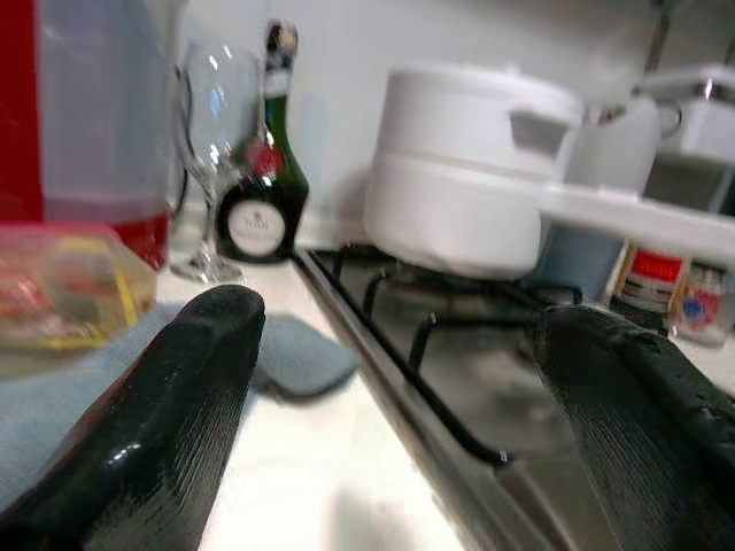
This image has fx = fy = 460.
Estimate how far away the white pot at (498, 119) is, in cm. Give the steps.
True size ≈ 18.0 cm
Edges: (384, 101), (576, 132)
Apparent size = √((576 − 384)² + (132 − 101)²) = 194 px
Depth = focal length × true size ÷ apparent size = 460 × 18.0 ÷ 194 = 42.7 cm
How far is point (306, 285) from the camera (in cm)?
48.2
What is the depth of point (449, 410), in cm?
26.1
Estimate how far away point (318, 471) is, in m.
0.208
